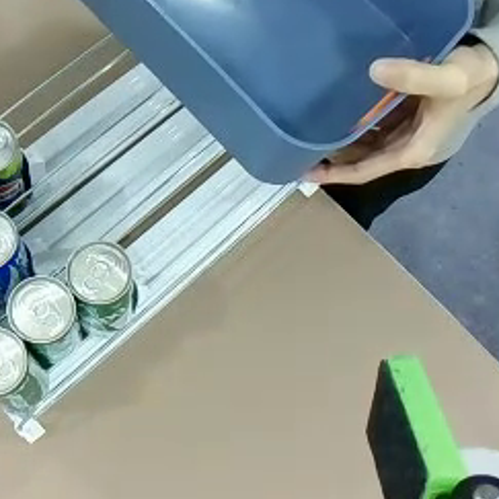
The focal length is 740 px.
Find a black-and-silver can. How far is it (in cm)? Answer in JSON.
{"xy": [44, 311], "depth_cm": 54.4}
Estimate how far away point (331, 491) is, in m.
0.623
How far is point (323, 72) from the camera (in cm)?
55.5
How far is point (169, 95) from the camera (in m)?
0.774
